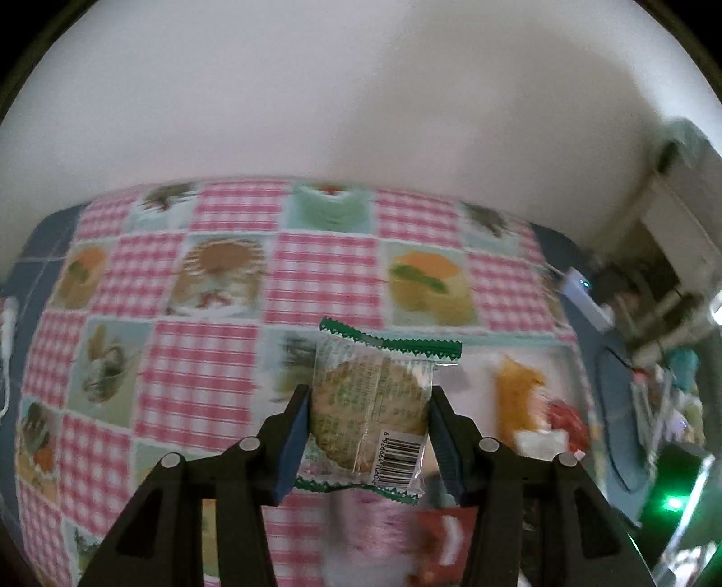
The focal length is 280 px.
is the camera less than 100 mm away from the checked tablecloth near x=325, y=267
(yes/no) no
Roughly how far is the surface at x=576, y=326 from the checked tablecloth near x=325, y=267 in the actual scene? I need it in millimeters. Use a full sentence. The straight-line distance between the surface at x=576, y=326 and the checked tablecloth near x=325, y=267 is 386 mm.
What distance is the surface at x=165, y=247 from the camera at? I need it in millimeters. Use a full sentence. The range from the camera to the surface at x=165, y=247 is 279 mm.
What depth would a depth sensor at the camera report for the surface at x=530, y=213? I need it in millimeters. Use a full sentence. The range from the camera to the surface at x=530, y=213 is 447 mm.
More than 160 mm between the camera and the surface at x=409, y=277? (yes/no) yes
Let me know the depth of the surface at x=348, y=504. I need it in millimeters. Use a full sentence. By my estimate, the surface at x=348, y=504 is 164 mm from the camera.
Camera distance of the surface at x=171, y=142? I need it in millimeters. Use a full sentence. The estimated depth of the surface at x=171, y=142 from the camera is 283 mm.
